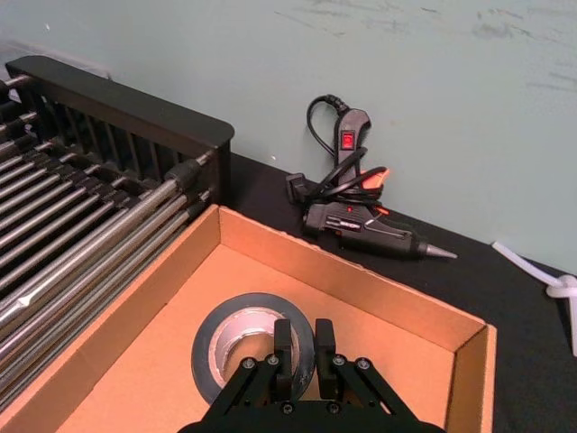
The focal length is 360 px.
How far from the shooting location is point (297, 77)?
296mm

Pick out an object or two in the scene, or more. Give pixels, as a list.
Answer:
- silver tape (235, 339)

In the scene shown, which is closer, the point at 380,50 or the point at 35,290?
the point at 35,290

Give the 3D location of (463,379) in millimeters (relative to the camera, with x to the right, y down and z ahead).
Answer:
(102, 93, 207)

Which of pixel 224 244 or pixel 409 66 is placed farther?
pixel 224 244

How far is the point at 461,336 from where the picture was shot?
0.743ft

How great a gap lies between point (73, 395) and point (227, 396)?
0.106 meters

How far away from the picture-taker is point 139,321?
8.70 inches

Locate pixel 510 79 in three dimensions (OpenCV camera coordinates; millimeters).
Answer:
(143, -92, 228)

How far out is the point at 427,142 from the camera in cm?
27.9

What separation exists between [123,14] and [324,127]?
225mm

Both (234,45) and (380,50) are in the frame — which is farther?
(234,45)

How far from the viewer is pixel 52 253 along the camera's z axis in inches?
10.06

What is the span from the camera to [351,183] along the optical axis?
0.272m

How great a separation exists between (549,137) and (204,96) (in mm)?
295

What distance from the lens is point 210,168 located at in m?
0.245

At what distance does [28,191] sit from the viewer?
29.3cm

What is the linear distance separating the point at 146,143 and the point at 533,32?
277mm
